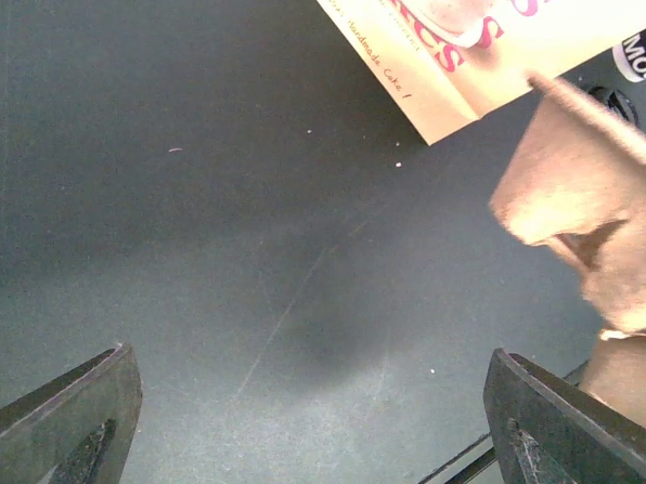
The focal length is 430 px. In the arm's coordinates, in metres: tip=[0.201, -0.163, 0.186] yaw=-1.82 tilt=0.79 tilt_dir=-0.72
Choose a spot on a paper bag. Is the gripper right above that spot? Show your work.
Paper bag: at (578, 10)
Spot straight below the gripper: (190, 346)
Error right in the image ≈ 0.160 m
Error up in the image ≈ 0.172 m
Image right, in the arm's axes = (cos(yaw), sin(yaw)) = (cos(-1.82), sin(-1.82)) = (-0.247, -0.969)
Image up, in the arm's axes = (-sin(yaw), cos(yaw)) = (0.969, -0.247)
Move = error right × image right + error up × image up = 0.160 × (-0.247, -0.969) + 0.172 × (0.969, -0.247) = (0.127, -0.198) m
Target = tip + move = (0.201, -0.163) + (0.127, -0.198) = (0.328, -0.361) m
Distance to move = √(0.127² + (-0.198)²) = 0.235 m
Lined up (within 0.02 m)? 0.235 ≥ 0.02, so no
